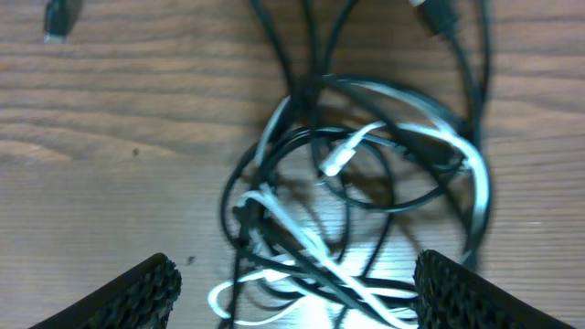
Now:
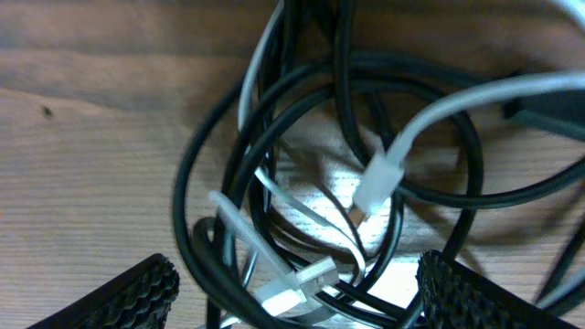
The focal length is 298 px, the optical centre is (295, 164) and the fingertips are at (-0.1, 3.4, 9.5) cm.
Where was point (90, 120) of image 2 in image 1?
[162, 158]
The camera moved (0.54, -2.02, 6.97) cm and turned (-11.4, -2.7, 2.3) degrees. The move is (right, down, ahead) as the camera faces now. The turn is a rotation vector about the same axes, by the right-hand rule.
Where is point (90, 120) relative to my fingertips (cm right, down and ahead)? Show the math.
In image 1: (162, 158)
Lens distortion: small
With the camera's turn undone = (162, 158) rotated by (11.4, 2.7, -2.3) degrees = (174, 104)
Shift in x = 174 - 90 = 84 px
Pixels from centre = 174 - 295 = -121 px
Depth = (focal length * move right - pixels from centre * move ahead) / shift = (298 * 0.54 - (-121) * 6.97) / 84 = (160.92 - (-843.37)) / 84 = 1004.29 / 84 = 12.0 cm
Right of the camera = (x - centre x) * depth / focal length = (90 - 295) * 12.0 / 298 = -8.3 cm
Down from the camera = (y - centre y) * depth / focal length = (120 - 164) * 12.0 / 298 = -1.8 cm
Offset = (right, down, depth) - fingertips = (-8.3, -1.8, 12.0) - (-0.1, 3.4, 9.5) = (-8.2, -5.2, 2.5) cm
Between the fingers? no
